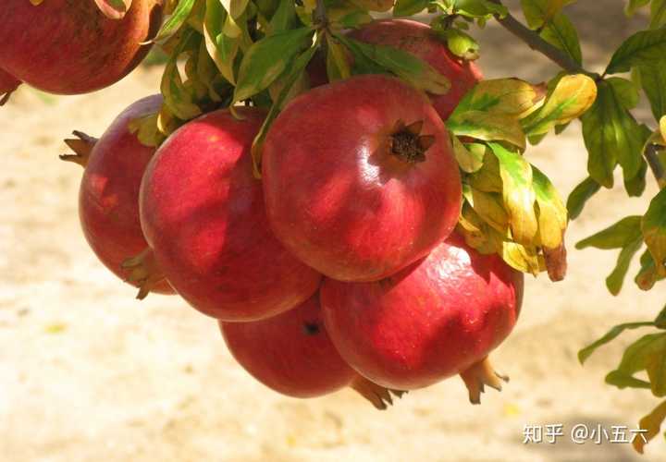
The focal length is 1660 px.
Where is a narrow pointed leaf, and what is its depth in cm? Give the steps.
Pixel: (517, 194)
Opposite edges: (500, 144), (529, 244)
Size in the image = √((529 - 500)² + (244 - 144)²) = 104 px
Real size ≈ 4.5 cm
Distance = focal length · real size / size in the image = 1660 · 4.5 / 104 = 71.8 cm
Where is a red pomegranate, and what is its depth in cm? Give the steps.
Pixel: (219, 223)
Opposite edges: (182, 127), (256, 319)
Size in the image = √((256 - 182)² + (319 - 127)²) = 206 px
Real size ≈ 8.9 cm
Distance = focal length · real size / size in the image = 1660 · 8.9 / 206 = 71.7 cm
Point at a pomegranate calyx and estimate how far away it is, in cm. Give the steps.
Pixel: (376, 393)
Opposite edges: (351, 382), (400, 397)
Size in the image = √((400 - 351)² + (397 - 382)²) = 51 px
Real size ≈ 2.6 cm
Distance = focal length · real size / size in the image = 1660 · 2.6 / 51 = 84.6 cm
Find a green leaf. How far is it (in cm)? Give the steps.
Pixel: (279, 103)
Opposite edges: (253, 173), (316, 40)
Size in the image = √((316 - 253)² + (173 - 40)²) = 147 px
Real size ≈ 6.5 cm
Distance = focal length · real size / size in the image = 1660 · 6.5 / 147 = 73.4 cm
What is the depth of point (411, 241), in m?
0.692
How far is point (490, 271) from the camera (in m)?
0.744
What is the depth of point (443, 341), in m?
0.734
